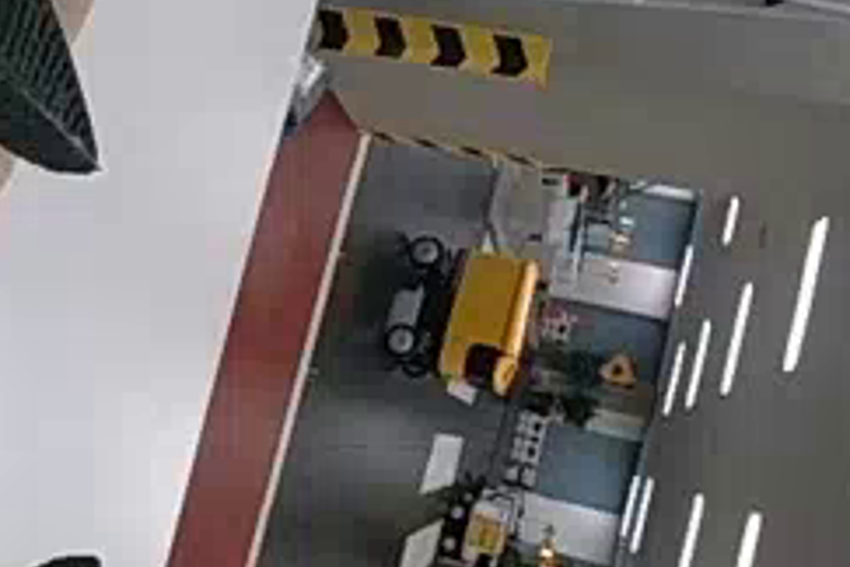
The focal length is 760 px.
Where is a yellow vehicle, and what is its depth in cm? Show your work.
Position in the image: (456, 320)
Edges: (446, 377), (475, 255)
Apparent size = sqrt((475 - 446)^2 + (377 - 255)^2) = 125 px
True size: about 70.7 cm
Distance = focal length * true size / apparent size = 760 * 70.7 / 125 = 429.9 cm
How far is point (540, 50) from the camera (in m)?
2.17
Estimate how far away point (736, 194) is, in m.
2.74
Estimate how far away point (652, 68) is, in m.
2.10
